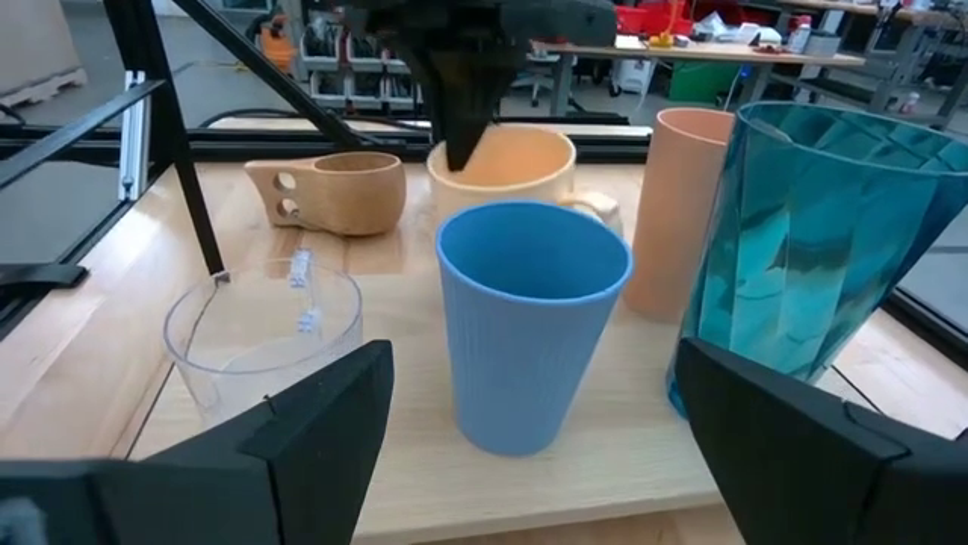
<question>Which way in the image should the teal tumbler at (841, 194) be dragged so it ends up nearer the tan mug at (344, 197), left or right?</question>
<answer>left</answer>
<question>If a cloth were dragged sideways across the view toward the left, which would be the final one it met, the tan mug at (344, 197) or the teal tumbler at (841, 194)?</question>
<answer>the tan mug</answer>
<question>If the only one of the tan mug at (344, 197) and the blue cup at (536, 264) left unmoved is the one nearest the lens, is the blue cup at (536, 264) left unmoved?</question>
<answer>yes</answer>
